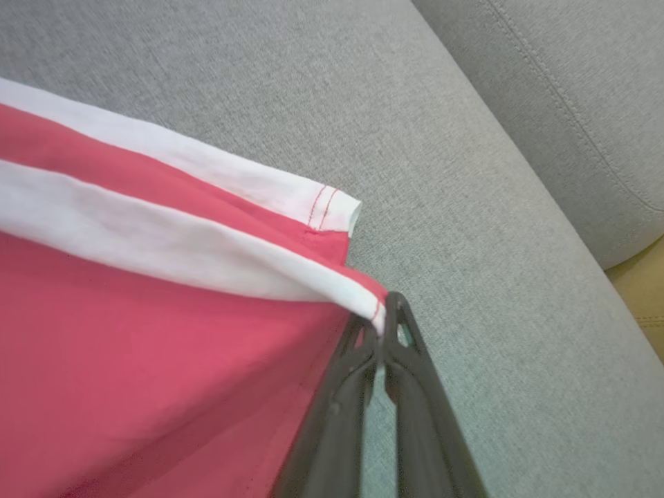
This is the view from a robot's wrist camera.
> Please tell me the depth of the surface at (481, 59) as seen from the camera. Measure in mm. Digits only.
313
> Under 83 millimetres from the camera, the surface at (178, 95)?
nope
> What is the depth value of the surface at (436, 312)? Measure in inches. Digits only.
6.5
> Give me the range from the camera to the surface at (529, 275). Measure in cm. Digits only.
19.0
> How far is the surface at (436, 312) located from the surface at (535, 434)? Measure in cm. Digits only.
8.3
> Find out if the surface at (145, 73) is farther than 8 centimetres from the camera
yep
